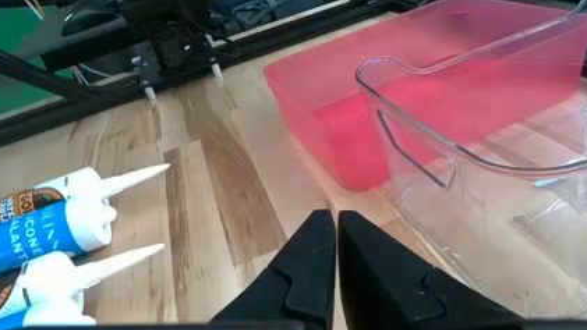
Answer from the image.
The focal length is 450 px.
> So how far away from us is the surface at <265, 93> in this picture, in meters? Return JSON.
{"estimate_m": 0.601}
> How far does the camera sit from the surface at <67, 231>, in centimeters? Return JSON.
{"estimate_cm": 37.6}
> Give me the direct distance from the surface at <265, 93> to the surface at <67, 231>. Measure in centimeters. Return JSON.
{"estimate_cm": 30.9}
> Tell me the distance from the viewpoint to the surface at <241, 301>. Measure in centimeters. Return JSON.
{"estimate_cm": 6.4}
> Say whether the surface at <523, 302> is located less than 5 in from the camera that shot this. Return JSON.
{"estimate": false}
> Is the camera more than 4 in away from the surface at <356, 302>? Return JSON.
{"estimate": false}
